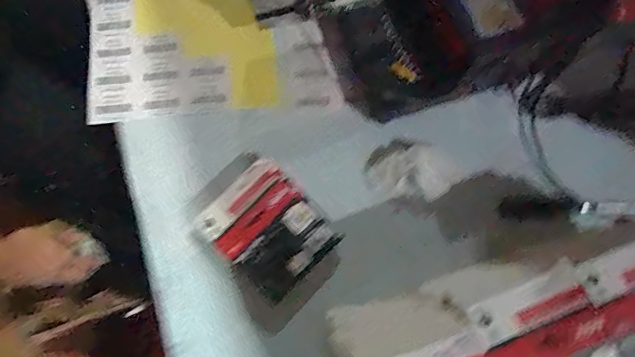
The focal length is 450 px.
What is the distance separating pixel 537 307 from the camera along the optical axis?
0.381 meters

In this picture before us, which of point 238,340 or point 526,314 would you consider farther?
point 238,340

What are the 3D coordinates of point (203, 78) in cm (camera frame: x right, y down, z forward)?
(-14.6, -12.9, 58.3)

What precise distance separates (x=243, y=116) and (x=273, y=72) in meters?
0.070

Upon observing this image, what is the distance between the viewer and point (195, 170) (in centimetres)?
55.2

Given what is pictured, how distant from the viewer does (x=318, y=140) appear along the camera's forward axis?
1.850ft

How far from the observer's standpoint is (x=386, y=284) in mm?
512

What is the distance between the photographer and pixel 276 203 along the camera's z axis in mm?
509

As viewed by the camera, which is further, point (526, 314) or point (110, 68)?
point (110, 68)

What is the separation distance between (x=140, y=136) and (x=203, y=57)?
5.18 inches

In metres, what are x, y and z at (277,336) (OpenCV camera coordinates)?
(-0.044, 0.176, 0.505)

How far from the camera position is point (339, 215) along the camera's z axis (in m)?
0.538

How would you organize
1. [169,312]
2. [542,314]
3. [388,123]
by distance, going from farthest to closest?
[388,123]
[169,312]
[542,314]

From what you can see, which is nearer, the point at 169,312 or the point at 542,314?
the point at 542,314

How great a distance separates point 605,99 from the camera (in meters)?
0.520

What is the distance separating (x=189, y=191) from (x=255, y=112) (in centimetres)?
12.7

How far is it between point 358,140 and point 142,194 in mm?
267

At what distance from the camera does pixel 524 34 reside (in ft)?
1.753

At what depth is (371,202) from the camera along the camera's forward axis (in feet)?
1.771

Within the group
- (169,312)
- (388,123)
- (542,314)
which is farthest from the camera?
(388,123)

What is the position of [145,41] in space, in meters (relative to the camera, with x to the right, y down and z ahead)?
(-0.223, -0.178, 0.588)

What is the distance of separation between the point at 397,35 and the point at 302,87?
133 millimetres

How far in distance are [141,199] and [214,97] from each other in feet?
0.507
